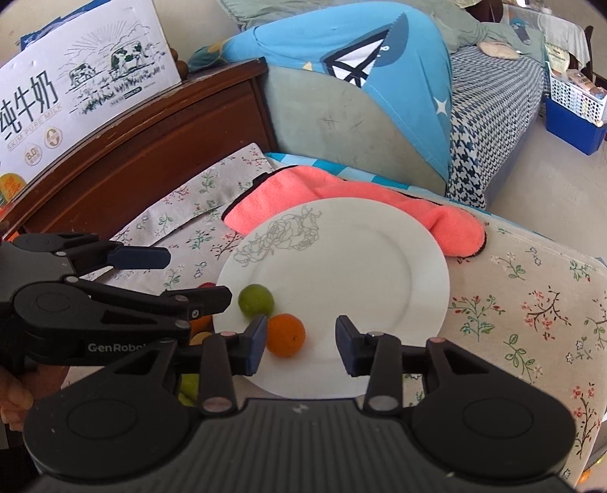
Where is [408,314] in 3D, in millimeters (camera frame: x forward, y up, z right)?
(199, -45, 83)

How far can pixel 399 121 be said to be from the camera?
29.2 cm

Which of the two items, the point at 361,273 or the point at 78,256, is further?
the point at 361,273

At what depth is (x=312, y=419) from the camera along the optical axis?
5.2 cm

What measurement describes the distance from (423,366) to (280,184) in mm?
291

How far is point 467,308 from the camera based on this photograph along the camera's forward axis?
20.3 cm

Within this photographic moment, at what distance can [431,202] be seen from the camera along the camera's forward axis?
27.0 centimetres

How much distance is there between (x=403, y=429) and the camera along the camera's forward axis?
4.7 cm

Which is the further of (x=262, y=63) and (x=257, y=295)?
(x=262, y=63)

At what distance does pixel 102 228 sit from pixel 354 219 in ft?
1.160

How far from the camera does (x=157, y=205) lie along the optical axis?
37.7 centimetres

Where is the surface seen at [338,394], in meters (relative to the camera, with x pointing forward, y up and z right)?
(0.168, -0.092, 0.026)

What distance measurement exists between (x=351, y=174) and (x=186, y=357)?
35.9cm

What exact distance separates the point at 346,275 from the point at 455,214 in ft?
0.386

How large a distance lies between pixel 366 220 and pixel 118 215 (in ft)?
1.132

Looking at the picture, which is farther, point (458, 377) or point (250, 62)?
point (250, 62)

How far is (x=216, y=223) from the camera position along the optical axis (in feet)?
1.215

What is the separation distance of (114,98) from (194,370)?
43.1 centimetres

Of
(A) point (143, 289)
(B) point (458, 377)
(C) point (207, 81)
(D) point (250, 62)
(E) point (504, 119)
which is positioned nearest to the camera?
(B) point (458, 377)

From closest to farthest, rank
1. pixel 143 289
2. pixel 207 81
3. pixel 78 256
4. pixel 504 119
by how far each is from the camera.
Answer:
1. pixel 78 256
2. pixel 143 289
3. pixel 207 81
4. pixel 504 119

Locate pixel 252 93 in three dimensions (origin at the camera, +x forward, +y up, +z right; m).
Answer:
(0.422, 0.277, -0.080)

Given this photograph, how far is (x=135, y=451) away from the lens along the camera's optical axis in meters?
0.037

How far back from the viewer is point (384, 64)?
0.255 meters
